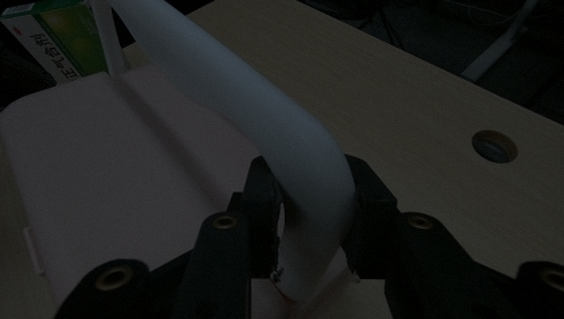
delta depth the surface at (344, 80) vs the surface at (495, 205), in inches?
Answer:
5
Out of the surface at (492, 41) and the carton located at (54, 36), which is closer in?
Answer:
carton located at (54, 36)
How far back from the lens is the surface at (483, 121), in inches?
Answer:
14
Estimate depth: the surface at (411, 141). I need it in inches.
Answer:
14
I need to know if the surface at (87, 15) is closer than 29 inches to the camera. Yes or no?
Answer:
yes
